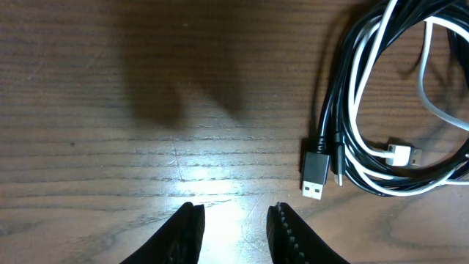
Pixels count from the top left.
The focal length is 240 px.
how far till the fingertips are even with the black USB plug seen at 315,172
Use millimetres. approximately 47 mm
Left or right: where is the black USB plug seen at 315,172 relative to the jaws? right
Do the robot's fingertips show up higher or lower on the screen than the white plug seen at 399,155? lower
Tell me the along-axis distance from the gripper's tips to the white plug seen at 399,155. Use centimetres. approximately 6.5 cm
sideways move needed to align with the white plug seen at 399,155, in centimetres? 11.0 cm to the right
